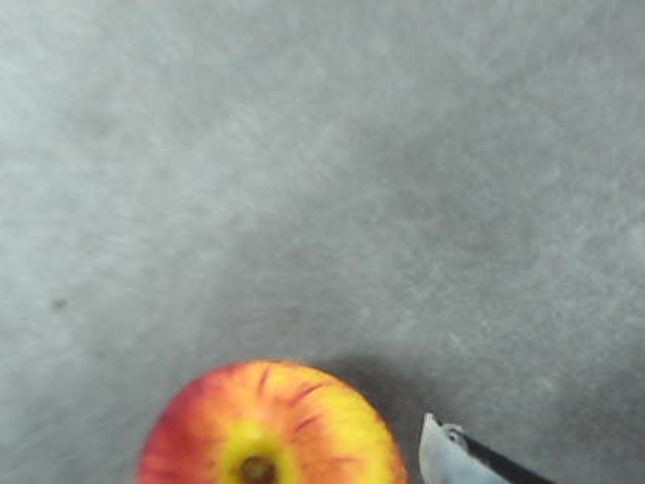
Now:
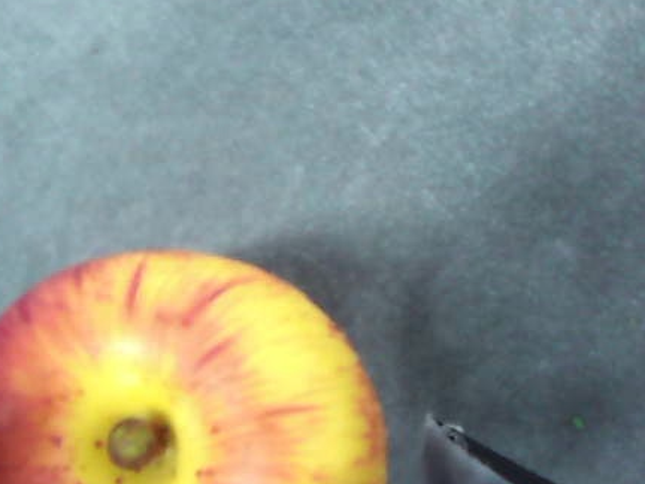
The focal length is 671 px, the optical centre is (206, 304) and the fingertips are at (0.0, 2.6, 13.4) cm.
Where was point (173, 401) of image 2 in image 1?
[280, 448]
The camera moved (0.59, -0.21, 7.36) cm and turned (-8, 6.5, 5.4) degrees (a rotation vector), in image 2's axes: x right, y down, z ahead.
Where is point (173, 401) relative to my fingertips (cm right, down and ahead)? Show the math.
Same point in image 1: (280, 448)
Lens distortion: small
With the camera's turn undone = (280, 448) rotated by (8, -6.5, -5.4) degrees = (211, 348)
Disparity in y = 348 - 401 = -53 px
Pixels from centre = 348 - 304 = 44 px
Depth = (focal length · move down - pixels from centre · move ahead) / disparity = (671 · (-0.21) - 44 · 7.36) / (-53) = (-140.91 - 323.84) / (-53) = -464.75 / (-53) = 8.8 cm
Right of the camera = (x - centre x) · depth / focal length = (173 - 206) · 8.8 / 671 = -0.4 cm
Down from the camera = (y - centre y) · depth / focal length = (401 - 304) · 8.8 / 671 = 1.3 cm
Offset = (right, down, depth) - fingertips = (-0.4, 1.3, 8.8) - (0.0, 2.6, 13.4) = (-0.4, -1.3, -4.6) cm
Would closing now pinch that exact spot? no
